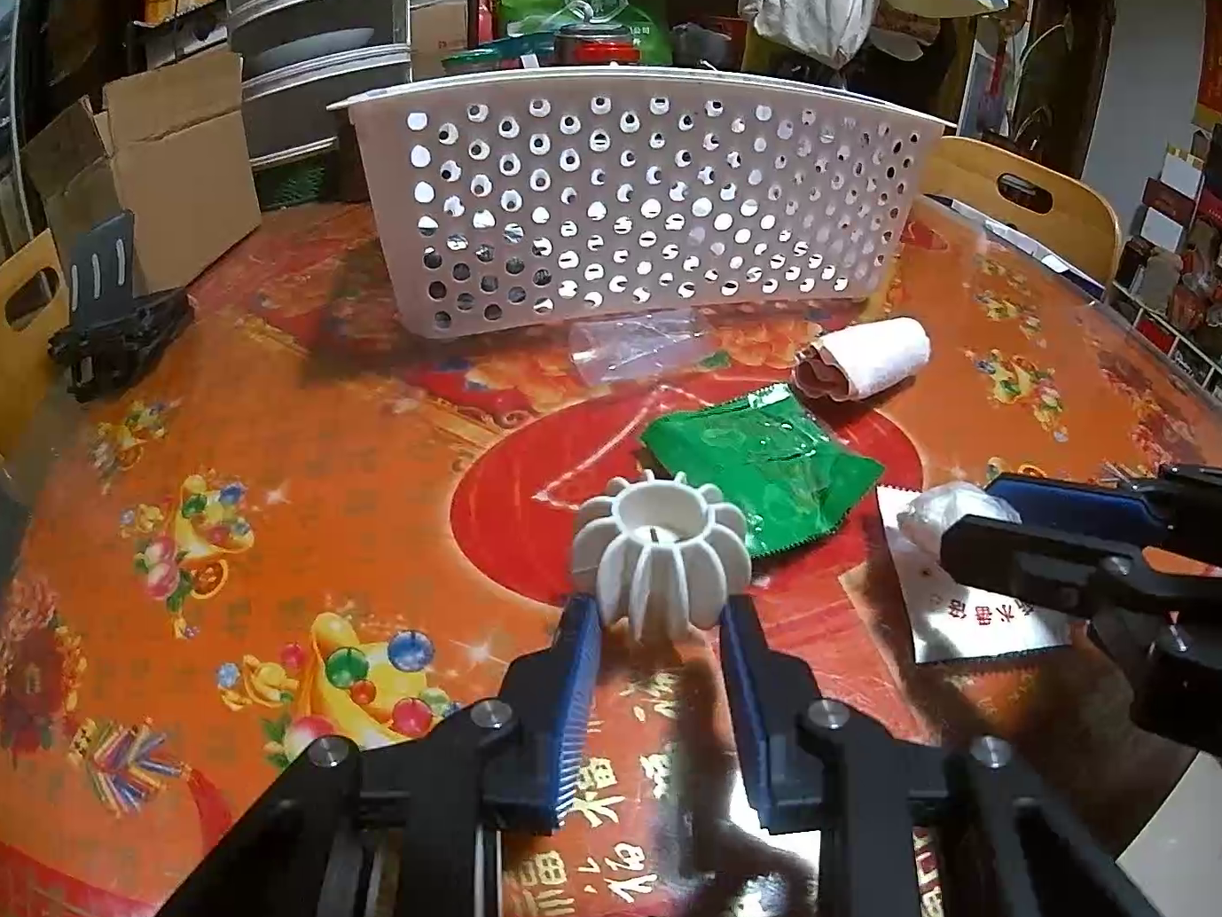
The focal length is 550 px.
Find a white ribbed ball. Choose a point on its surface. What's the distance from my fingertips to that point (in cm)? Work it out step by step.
Where the fingertips would meet: at (657, 610), depth: about 13.1 cm
White ribbed ball: at (661, 566), depth: about 11.6 cm
Forward = object depth - fingertip depth = 11.6 - 13.1 = -1.5 cm
Right of the fingertips: about 0.1 cm
Down from the fingertips: about -1.4 cm
Total distance = sqrt(forward^2 + right^2 + down^2) = sqrt((-1.5)^2 + 0.1^2 + (-1.4)^2) = 2.1 cm
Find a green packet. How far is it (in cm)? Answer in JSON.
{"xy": [762, 473], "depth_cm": 17.4}
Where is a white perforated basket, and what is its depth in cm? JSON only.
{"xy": [638, 202], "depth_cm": 20.9}
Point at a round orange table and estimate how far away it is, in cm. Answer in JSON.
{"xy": [230, 442], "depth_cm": 19.0}
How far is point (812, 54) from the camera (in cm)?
75.4
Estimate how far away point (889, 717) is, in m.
0.129
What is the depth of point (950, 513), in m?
0.137
